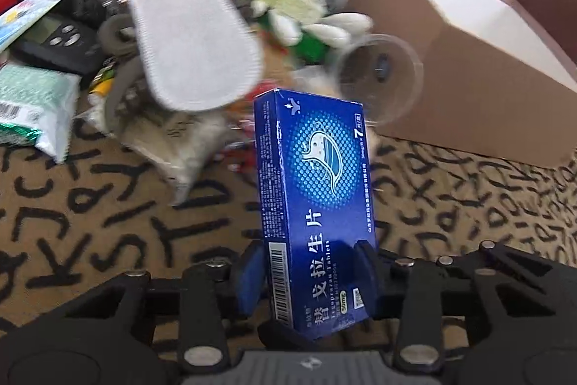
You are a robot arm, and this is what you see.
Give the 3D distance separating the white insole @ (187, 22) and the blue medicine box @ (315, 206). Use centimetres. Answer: Roughly 12.2 centimetres.
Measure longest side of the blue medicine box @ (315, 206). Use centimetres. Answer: Roughly 9.9 centimetres.
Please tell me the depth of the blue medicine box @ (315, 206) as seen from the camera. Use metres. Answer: Roughly 0.143 metres.
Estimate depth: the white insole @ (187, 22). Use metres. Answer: Roughly 0.182 metres.
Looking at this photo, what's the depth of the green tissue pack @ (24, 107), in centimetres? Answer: Roughly 16.4 centimetres.
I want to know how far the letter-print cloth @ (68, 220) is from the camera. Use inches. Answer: Roughly 6.3 inches.
